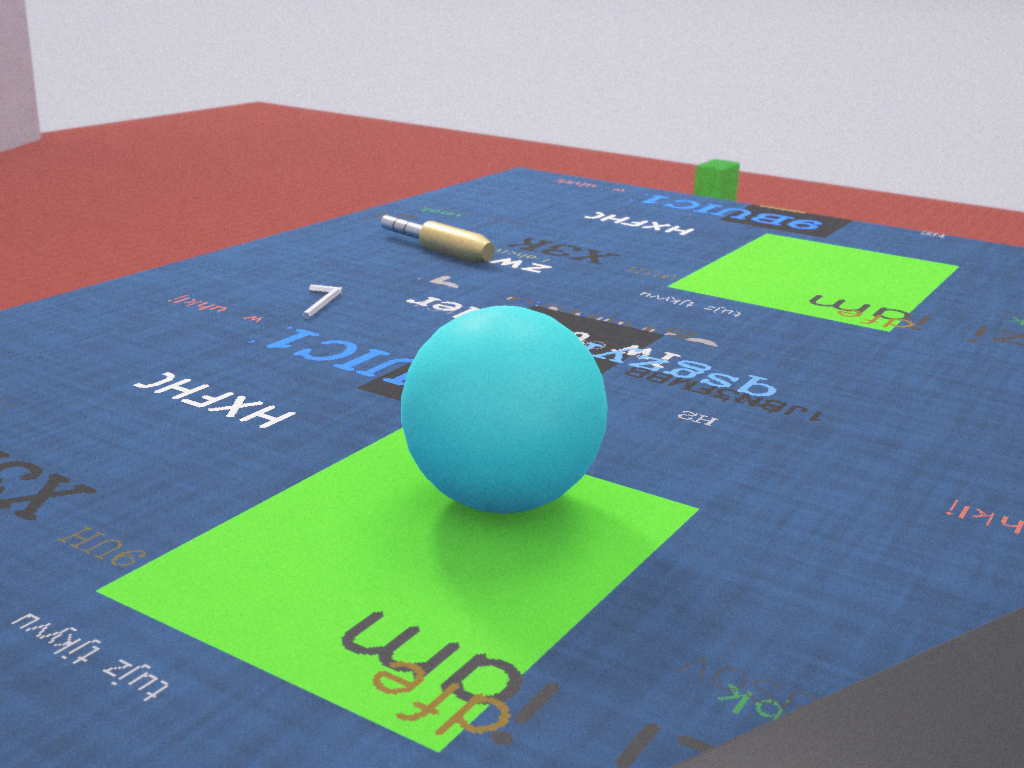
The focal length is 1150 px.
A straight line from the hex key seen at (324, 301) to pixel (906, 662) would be 26.7 cm long.
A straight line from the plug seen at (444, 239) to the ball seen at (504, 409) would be 24.8 cm long.
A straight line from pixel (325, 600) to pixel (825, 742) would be 10.6 cm long.
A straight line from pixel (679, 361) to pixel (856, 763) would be 20.9 cm long.
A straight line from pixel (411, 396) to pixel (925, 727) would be 13.0 cm long.
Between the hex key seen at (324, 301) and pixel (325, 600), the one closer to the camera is pixel (325, 600).
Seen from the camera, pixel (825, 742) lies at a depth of 19.4 cm.
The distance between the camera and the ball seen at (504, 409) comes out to 25.4 cm.
